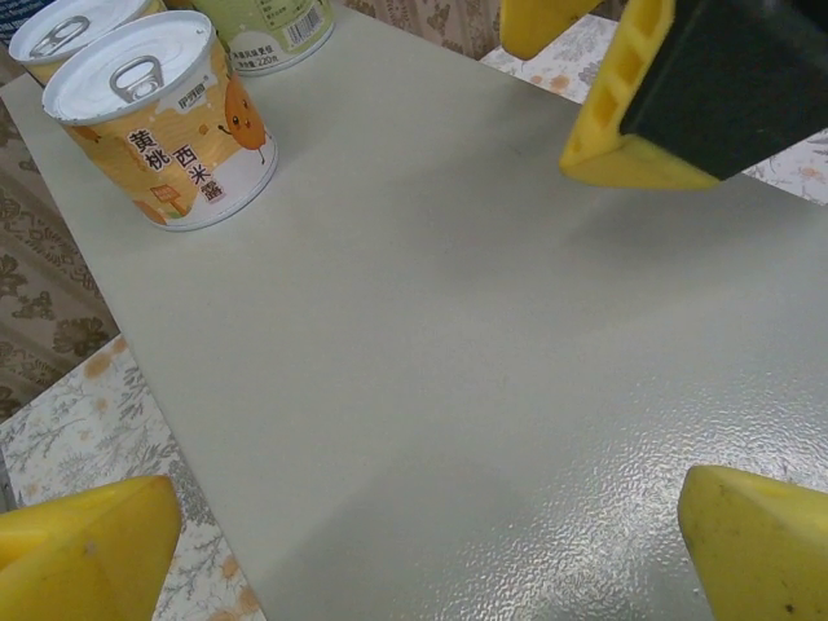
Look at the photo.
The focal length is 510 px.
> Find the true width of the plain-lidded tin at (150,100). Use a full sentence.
In reality, the plain-lidded tin at (150,100) is 6.9 centimetres wide.
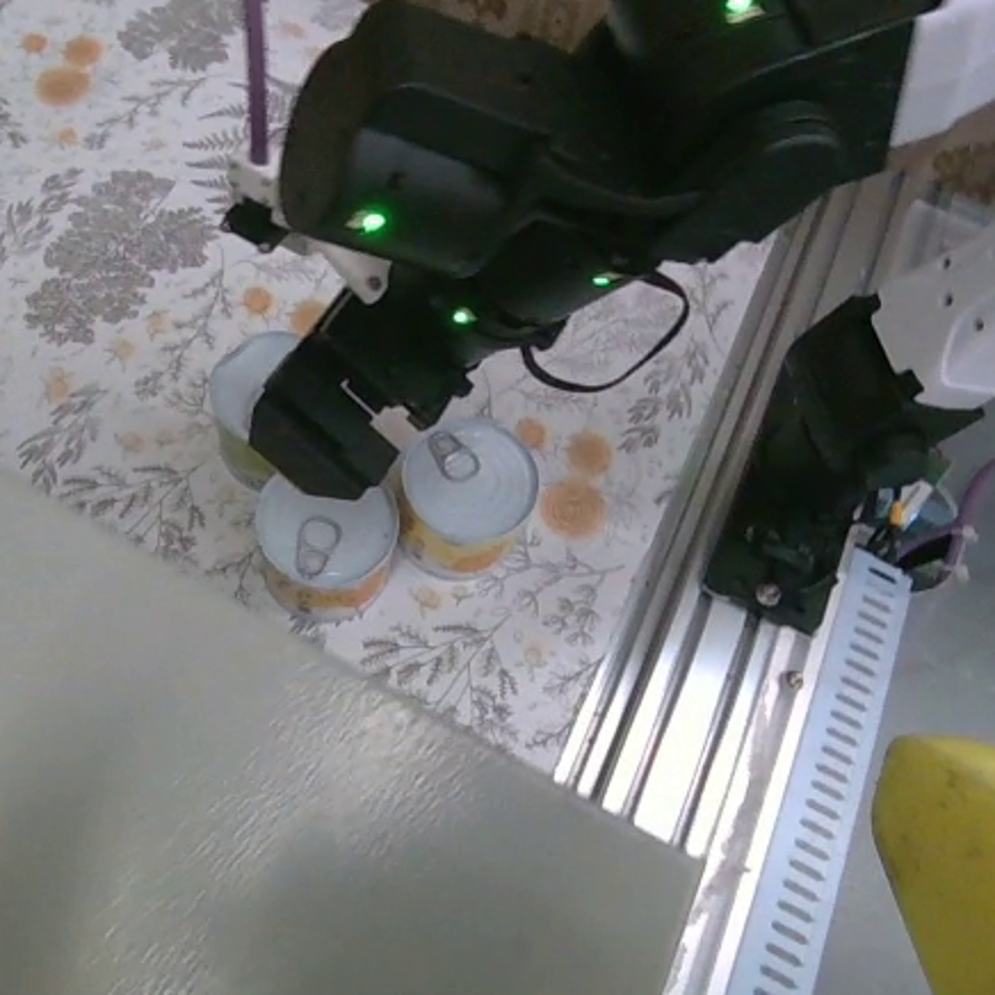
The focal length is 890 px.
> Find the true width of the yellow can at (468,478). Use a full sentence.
In reality, the yellow can at (468,478) is 7.1 centimetres wide.
